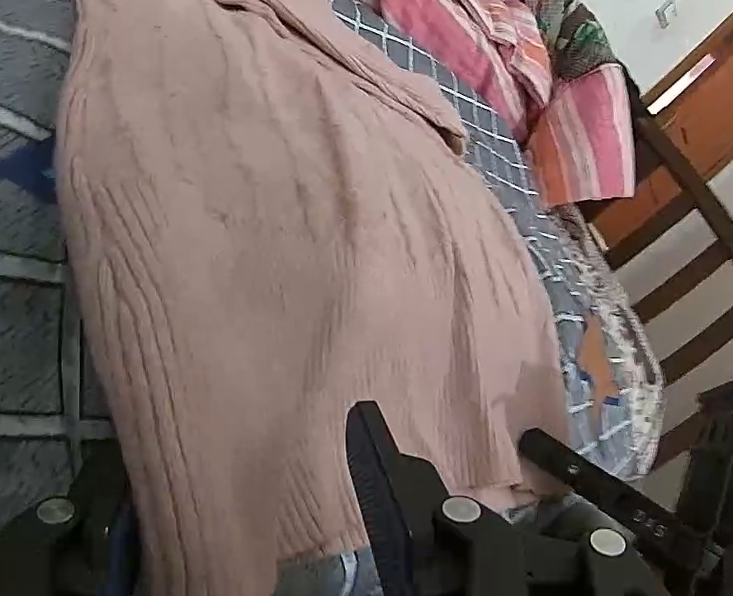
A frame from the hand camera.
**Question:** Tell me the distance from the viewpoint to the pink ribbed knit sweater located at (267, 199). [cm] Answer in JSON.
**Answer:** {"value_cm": 15.4}

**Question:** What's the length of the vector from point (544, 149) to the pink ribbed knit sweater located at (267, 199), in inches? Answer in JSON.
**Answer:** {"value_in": 27.8}

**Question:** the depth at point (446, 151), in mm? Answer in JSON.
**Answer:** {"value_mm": 396}

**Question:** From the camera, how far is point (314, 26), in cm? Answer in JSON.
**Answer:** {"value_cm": 30.2}

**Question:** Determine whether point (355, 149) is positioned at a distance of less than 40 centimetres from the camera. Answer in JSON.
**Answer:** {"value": true}

